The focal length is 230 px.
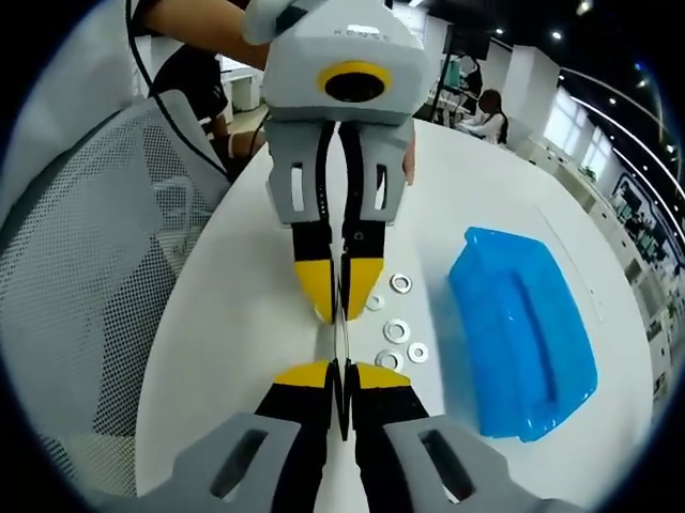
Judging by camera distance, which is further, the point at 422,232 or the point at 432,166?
the point at 432,166

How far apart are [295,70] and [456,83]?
78.20 inches

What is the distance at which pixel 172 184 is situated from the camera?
19.4cm

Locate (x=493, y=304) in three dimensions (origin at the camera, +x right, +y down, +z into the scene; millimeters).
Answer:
(102, 29, 129)

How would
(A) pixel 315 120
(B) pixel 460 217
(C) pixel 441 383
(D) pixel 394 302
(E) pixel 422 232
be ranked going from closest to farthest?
(A) pixel 315 120 < (C) pixel 441 383 < (D) pixel 394 302 < (E) pixel 422 232 < (B) pixel 460 217

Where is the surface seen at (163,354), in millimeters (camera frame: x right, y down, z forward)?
(-134, 68, 117)

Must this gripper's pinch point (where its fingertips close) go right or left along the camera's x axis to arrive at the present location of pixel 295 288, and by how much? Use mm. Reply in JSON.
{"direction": "left", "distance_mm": 42}

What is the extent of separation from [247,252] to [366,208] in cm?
11.9

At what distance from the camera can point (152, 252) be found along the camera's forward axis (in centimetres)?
17.4

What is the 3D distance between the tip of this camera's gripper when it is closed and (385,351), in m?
0.033

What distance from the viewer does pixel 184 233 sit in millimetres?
219

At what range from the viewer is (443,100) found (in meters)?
1.560

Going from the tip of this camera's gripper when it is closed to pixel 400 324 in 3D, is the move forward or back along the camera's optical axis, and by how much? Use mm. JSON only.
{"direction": "forward", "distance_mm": 36}

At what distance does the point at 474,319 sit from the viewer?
15.0 centimetres

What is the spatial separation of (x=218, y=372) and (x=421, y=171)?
0.376 metres

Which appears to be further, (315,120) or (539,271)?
(539,271)

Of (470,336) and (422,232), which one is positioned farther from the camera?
(422,232)

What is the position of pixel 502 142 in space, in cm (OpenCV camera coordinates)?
(155.9, -118.1, 160.3)

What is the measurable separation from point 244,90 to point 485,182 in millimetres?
4080

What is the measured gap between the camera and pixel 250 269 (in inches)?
7.00

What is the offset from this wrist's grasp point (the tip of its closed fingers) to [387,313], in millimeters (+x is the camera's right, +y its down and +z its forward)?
(29, -22, 42)

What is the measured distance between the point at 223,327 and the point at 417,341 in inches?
5.63

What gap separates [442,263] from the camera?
8.24 inches

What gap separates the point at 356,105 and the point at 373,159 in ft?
0.119

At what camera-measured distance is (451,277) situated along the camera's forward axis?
0.193 meters

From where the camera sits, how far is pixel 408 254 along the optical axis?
210 millimetres

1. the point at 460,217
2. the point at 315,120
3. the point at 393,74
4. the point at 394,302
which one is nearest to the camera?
the point at 393,74
